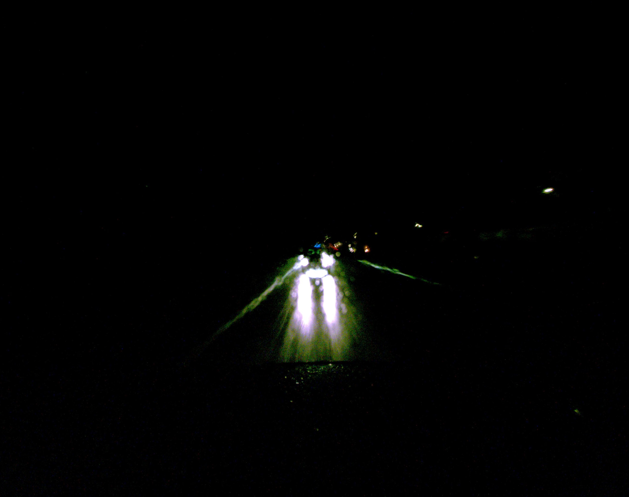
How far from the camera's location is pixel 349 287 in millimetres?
9225

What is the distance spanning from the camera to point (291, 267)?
17.0 meters

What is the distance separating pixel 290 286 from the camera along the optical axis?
9.80 m

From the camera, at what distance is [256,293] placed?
25.2 ft

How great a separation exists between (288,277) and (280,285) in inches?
115

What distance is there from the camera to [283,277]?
12.0 meters

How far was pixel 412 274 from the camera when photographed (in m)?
12.0

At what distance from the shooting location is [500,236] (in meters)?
20.2

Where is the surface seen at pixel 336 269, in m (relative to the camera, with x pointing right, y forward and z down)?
(1.57, 16.44, 1.41)

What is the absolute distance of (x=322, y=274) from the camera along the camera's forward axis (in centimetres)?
1294

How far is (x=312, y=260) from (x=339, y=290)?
448 cm

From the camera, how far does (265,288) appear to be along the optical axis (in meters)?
8.50

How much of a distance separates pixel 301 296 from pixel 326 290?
1.54m

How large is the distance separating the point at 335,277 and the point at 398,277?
11.4 ft

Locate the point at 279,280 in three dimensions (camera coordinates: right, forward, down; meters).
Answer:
(-1.80, 10.95, 1.46)

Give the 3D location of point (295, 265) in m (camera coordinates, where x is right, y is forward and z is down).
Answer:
(-1.80, 19.48, 1.29)
